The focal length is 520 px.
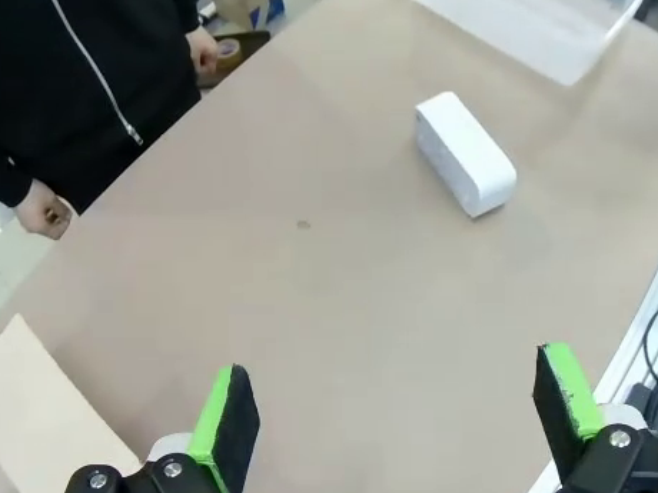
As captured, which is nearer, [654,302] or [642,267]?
[642,267]

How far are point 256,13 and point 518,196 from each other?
68.18 inches

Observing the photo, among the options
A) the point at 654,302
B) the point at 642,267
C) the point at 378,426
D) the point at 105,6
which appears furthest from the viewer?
the point at 654,302

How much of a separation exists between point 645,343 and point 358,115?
0.501 m

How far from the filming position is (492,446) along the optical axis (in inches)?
18.01

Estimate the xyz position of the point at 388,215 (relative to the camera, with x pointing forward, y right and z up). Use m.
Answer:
(0.572, 0.066, 0.035)

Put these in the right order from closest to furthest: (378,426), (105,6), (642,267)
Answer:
(378,426) < (642,267) < (105,6)

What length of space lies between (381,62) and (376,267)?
0.989 feet

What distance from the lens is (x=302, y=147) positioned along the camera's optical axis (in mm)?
623

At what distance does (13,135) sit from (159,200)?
248mm

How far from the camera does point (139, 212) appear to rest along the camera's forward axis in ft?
1.999

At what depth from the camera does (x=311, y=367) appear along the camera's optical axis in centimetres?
51.1

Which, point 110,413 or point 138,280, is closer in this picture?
point 110,413

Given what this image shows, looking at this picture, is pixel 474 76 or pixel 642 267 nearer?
pixel 642 267

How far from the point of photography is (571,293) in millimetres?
510

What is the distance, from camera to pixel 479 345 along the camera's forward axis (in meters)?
0.501

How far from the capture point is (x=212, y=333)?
536 millimetres

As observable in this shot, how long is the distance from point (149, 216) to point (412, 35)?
43.8cm

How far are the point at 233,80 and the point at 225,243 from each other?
0.249 meters

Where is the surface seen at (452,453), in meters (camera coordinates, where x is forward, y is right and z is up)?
(0.460, 0.116, -0.201)

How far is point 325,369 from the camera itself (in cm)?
50.9

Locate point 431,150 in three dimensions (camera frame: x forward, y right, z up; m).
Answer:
(0.570, 0.115, 0.108)

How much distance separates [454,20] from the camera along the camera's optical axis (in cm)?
68.3
